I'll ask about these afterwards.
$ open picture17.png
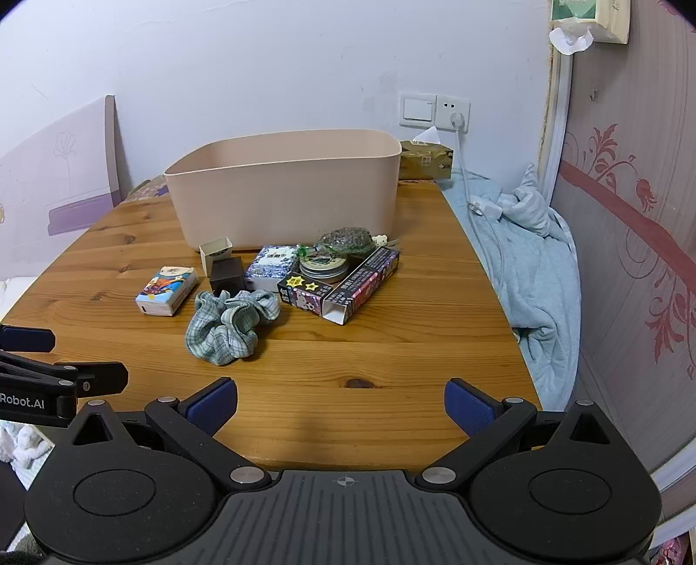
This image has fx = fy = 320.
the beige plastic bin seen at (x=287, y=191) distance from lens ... 332 millimeters
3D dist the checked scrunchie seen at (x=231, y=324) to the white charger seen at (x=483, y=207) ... 549 millimeters
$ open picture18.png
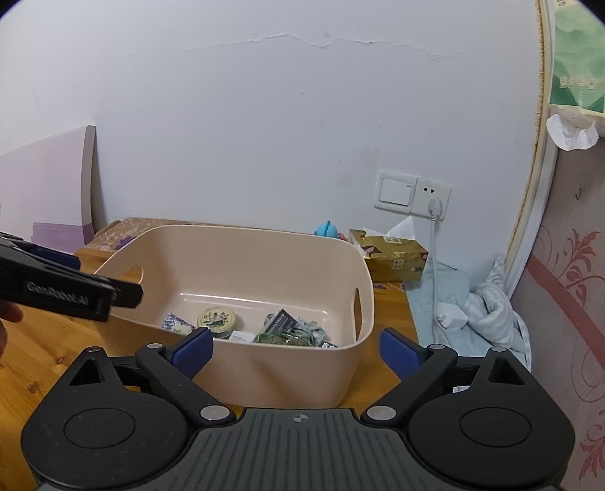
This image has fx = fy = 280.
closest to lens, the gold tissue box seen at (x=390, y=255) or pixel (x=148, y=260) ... pixel (x=148, y=260)
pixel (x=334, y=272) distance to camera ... 379 millimeters
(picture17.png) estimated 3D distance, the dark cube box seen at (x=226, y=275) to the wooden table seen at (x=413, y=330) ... 188 millimeters
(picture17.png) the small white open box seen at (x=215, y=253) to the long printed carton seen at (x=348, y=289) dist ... 144 millimeters
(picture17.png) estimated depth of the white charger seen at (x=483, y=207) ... 591 millimeters
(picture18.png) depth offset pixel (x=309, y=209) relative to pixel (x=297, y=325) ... 333 millimeters
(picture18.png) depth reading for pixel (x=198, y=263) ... 402 millimeters
